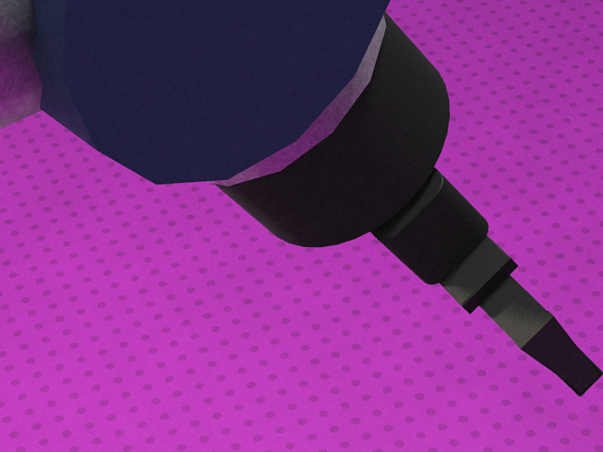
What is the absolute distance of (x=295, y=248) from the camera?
1154 millimetres

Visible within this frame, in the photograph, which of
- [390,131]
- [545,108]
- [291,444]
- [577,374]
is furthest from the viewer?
[545,108]

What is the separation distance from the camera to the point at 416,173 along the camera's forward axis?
1.471 ft

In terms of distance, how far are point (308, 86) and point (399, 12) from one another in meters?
1.015

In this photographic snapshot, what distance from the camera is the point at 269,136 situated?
0.393 meters

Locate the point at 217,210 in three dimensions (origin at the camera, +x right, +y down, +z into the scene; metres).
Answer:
(-0.062, -0.011, 1.194)

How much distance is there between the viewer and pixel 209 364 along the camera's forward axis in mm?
1066

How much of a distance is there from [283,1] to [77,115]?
2.27 inches

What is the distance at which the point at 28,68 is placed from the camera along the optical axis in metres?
0.350

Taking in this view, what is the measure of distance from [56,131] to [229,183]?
2.872ft

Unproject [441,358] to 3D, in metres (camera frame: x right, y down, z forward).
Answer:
(0.091, 0.087, 1.058)

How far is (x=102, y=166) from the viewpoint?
124.5cm

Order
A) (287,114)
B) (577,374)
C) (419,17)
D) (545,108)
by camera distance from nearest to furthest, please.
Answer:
1. (287,114)
2. (577,374)
3. (545,108)
4. (419,17)

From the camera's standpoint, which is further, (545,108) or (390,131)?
(545,108)

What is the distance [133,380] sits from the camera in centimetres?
105.9

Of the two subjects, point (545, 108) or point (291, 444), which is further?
point (545, 108)

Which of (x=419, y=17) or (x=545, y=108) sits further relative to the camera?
(x=419, y=17)

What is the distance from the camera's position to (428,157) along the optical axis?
1.476 feet

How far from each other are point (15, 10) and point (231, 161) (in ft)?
0.235

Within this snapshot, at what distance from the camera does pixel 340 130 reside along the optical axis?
1.395 ft

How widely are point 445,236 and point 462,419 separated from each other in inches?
22.38

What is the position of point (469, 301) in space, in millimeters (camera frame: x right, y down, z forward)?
(48, 22, 464)
